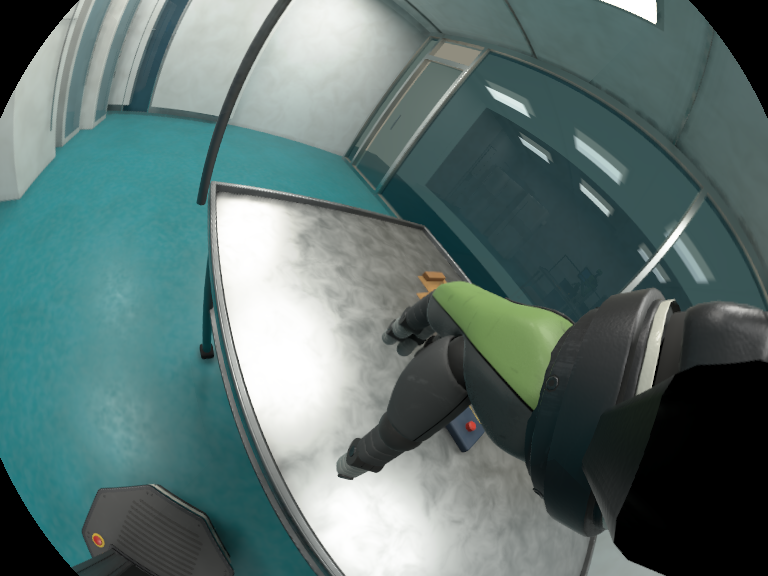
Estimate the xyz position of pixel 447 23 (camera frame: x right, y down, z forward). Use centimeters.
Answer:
(100.0, -416.4, 231.4)

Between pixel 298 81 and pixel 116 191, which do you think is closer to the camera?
pixel 116 191

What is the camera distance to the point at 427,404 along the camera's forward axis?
0.084 meters

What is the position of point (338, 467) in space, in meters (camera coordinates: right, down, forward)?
(-0.027, 0.105, 0.121)

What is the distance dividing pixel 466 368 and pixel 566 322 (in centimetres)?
3.5

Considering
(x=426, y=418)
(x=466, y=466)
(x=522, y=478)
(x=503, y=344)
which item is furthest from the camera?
(x=522, y=478)

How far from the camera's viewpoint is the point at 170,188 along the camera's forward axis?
1486 millimetres

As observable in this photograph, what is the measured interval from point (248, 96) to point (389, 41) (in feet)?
8.514

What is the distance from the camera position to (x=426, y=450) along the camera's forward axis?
0.396m

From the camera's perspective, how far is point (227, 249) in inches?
17.78

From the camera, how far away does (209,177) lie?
0.443m

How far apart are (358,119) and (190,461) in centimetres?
530.1

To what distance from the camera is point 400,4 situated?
2280mm

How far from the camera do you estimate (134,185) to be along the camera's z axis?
4.053 feet

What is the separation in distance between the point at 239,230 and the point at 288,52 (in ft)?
13.652

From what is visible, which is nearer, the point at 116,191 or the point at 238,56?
the point at 116,191

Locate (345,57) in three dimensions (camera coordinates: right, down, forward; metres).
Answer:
(-0.644, -3.857, 2.954)

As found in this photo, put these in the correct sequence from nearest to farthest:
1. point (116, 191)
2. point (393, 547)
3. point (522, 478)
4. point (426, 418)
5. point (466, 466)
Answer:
point (426, 418), point (393, 547), point (466, 466), point (522, 478), point (116, 191)

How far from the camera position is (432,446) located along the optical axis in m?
0.409

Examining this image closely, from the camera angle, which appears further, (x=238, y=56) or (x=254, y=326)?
(x=238, y=56)

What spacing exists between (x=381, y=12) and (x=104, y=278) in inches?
197.75

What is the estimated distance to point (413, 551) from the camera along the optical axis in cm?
23.5

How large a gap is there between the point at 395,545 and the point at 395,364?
0.354 m
